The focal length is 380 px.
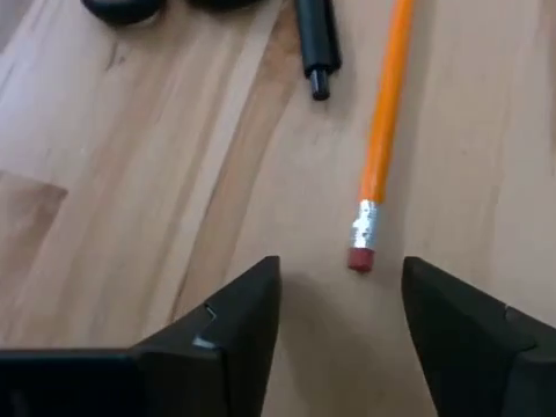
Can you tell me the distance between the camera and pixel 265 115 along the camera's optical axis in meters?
0.13

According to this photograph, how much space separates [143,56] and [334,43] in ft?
0.22

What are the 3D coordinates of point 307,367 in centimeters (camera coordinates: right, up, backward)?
(0.8, -4.5, -10.4)

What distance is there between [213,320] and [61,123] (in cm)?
9.7

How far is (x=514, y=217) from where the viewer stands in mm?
113

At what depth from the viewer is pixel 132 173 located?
0.404ft

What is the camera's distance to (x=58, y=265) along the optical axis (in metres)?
0.12

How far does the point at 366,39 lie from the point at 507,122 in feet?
0.19

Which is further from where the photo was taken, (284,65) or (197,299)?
(284,65)

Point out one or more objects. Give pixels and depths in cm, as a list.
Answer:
- orange pencil (382, 127): 12.0 cm

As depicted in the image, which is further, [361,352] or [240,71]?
[240,71]

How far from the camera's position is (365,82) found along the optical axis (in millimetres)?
129

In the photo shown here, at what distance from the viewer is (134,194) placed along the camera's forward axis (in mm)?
121

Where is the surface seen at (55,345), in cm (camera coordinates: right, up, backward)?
(-6.2, -3.8, -11.0)

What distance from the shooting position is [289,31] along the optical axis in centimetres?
13.6

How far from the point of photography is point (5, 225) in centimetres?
12.0

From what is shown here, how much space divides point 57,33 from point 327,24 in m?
0.10

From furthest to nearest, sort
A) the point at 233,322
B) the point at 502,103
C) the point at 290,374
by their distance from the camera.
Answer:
the point at 502,103 → the point at 290,374 → the point at 233,322
